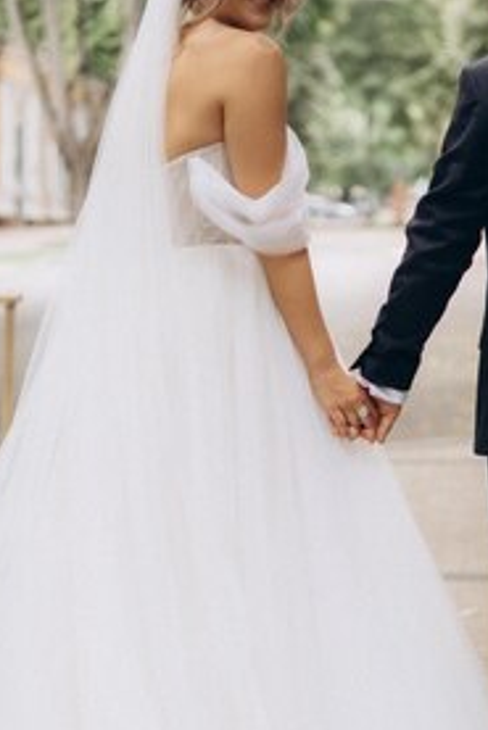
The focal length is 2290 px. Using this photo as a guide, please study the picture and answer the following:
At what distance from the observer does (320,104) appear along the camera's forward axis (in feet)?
235

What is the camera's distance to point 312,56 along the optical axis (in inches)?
2792

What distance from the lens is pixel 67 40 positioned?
58.9 meters

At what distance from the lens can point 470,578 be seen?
8982mm

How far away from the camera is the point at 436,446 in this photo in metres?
13.5

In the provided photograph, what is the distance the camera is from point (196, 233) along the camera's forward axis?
4564 mm

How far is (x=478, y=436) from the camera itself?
15.2 feet

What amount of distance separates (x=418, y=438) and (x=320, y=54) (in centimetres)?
6012

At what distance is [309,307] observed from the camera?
4.55 meters

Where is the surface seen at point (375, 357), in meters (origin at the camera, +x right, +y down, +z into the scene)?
(0.26, -0.02, 4.53)

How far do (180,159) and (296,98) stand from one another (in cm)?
6469

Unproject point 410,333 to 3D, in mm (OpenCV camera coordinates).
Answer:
(329, -63, 4524)

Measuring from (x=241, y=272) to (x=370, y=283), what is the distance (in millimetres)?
29144

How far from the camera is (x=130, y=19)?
1661 inches

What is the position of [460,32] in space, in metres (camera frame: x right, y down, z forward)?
(4.24, -6.51, 44.89)
